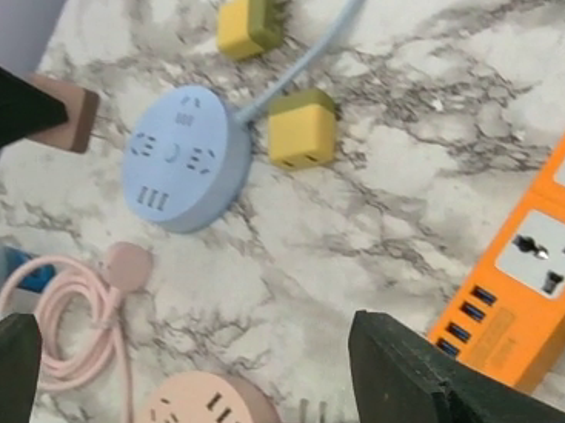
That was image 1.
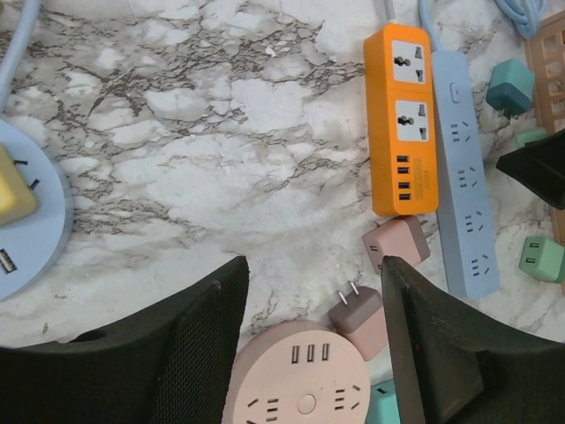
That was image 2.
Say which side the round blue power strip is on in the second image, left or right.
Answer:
Left.
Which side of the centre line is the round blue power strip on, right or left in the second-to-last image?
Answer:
Left.
